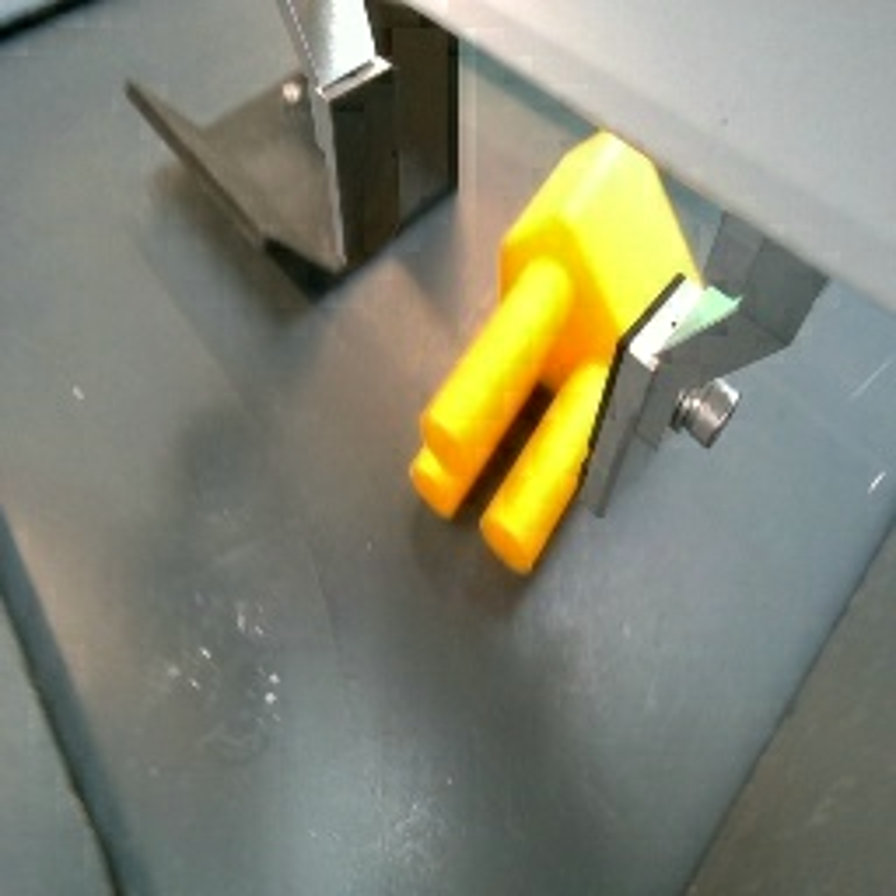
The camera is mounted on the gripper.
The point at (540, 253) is 0.05 m above the table.
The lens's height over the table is 0.17 m.
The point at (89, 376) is 0.00 m above the table.
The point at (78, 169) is 0.00 m above the table.
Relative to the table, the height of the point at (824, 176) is 0.13 m.
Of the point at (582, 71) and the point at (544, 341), the point at (544, 341) is lower.
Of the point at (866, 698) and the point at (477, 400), the point at (866, 698) is lower.
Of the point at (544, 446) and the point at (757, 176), the point at (544, 446) is lower.
